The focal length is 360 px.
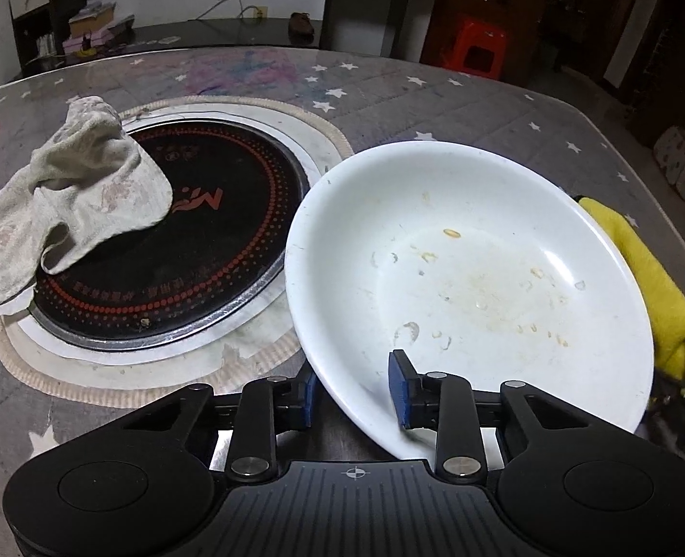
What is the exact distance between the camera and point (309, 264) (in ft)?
0.516

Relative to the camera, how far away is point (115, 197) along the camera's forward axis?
0.737 feet

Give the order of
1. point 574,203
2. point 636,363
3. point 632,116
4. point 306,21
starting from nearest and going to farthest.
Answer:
1. point 636,363
2. point 574,203
3. point 306,21
4. point 632,116

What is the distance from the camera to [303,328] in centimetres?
13.7

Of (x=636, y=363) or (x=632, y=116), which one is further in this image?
(x=632, y=116)

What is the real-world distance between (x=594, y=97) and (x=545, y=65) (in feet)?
2.159

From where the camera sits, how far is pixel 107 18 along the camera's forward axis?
1.383 meters

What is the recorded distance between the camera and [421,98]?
1.221 ft

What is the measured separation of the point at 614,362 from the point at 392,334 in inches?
4.88

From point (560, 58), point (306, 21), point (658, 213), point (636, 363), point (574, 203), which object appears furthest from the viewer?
point (560, 58)

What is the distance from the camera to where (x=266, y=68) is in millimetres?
376

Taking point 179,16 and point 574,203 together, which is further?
point 179,16

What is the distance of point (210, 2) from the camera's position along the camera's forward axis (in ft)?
5.132

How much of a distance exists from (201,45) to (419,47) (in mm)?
1273

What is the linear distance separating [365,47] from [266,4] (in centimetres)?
65.4

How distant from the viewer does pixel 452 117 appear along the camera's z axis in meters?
0.354

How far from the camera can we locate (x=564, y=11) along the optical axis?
2.585m

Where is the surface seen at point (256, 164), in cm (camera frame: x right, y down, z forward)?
(-6.7, -8.8, 26.6)

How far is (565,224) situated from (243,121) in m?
0.282

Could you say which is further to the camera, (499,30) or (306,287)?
(499,30)

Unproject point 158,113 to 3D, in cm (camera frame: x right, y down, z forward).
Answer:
(-18.6, -16.4, 30.0)

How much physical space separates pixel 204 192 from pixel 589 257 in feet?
0.881

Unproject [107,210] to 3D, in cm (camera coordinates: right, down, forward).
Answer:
(-17.1, -4.9, 21.9)
